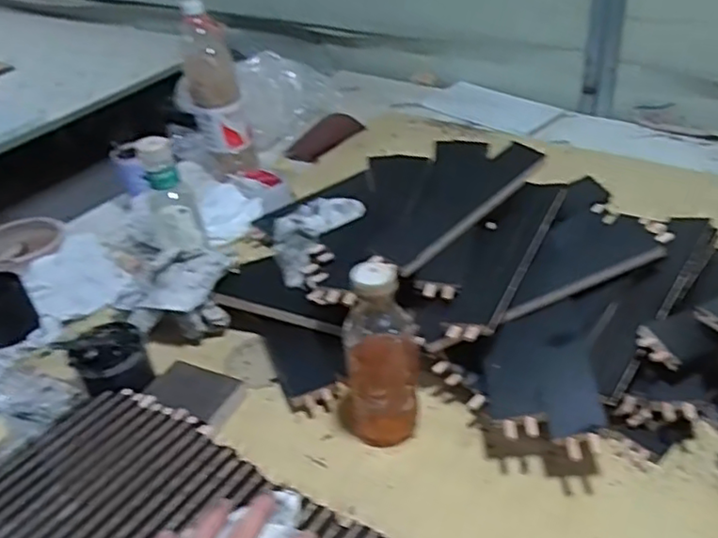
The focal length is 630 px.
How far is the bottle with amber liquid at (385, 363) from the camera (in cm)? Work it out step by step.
Opposite edges: (377, 258), (385, 447)
Actual size ≈ 19.3 cm
Size in pixels = sqrt((385 - 377)^2 + (447 - 258)^2) = 189 px
Depth = focal length * actual size / size in pixels = 630 * 19.3 / 189 = 64.3 cm
